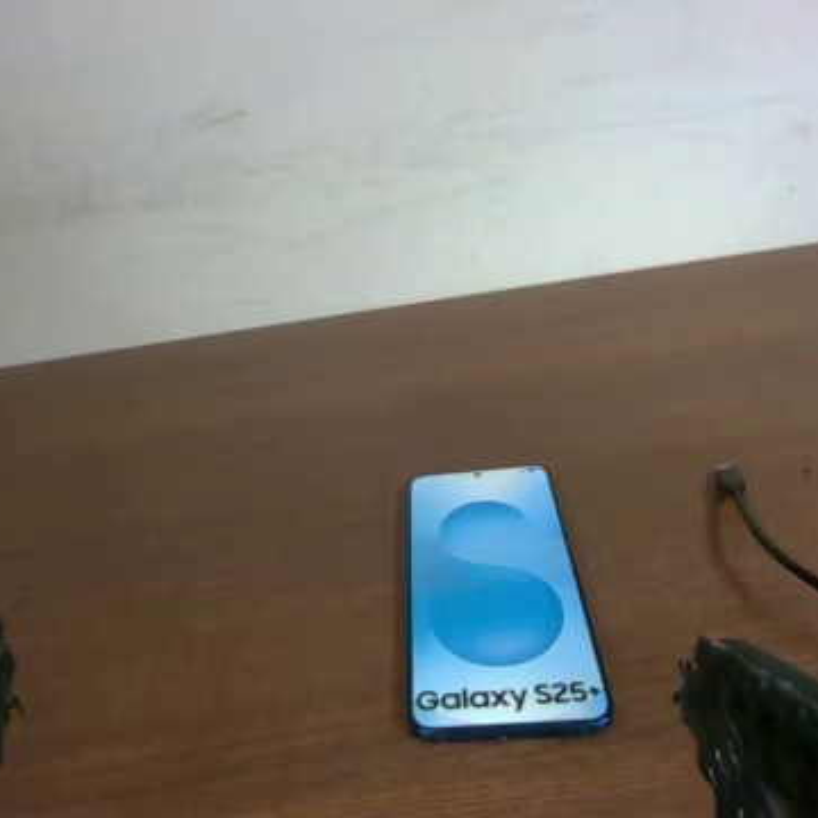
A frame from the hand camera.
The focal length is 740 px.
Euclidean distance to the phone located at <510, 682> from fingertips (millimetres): 211
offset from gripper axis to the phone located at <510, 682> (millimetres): right by 57 and down by 148
